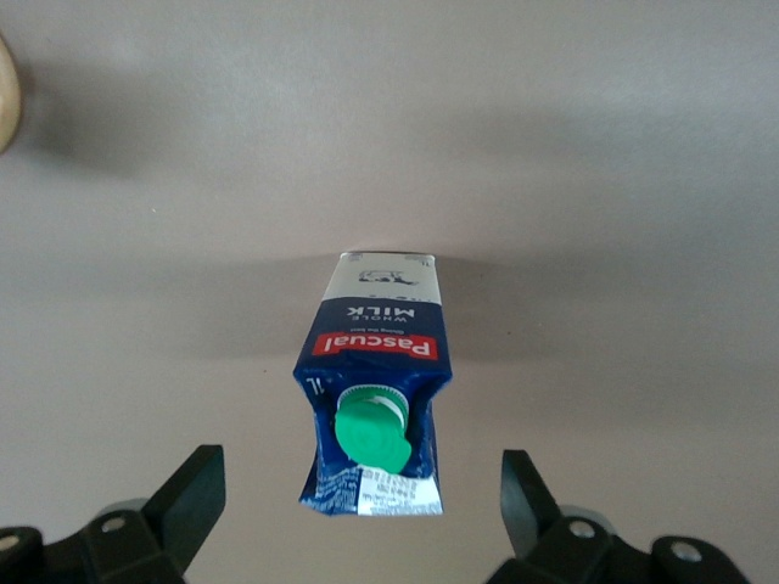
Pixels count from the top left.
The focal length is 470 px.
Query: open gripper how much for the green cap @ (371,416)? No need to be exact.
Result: Just about 3 cm.
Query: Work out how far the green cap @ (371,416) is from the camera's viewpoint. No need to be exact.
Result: 19 cm or so.
